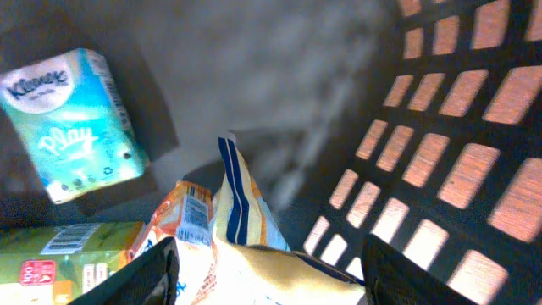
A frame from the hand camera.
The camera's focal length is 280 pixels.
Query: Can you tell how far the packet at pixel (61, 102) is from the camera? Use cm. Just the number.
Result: 15.1
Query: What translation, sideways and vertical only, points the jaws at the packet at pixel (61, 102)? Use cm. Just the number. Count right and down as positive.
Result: [-11.6, -3.1]
